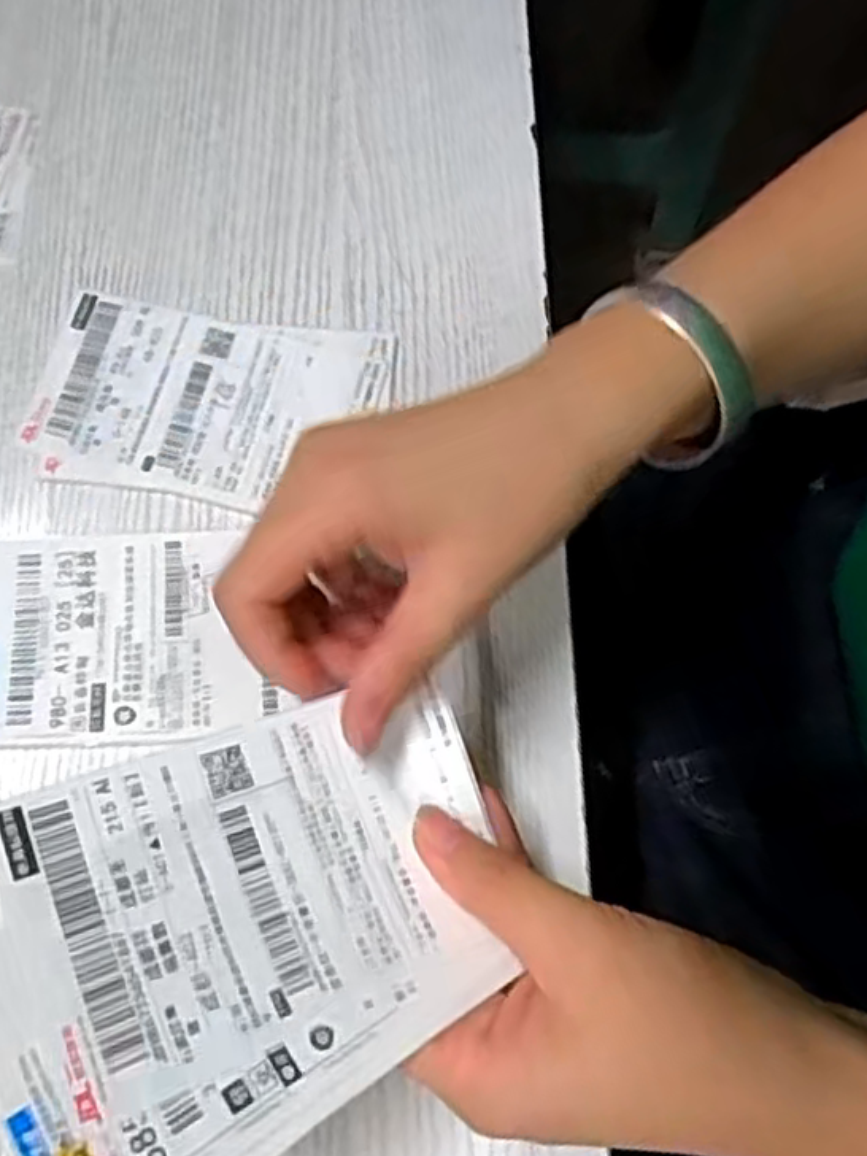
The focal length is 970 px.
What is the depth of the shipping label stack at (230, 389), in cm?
37.4
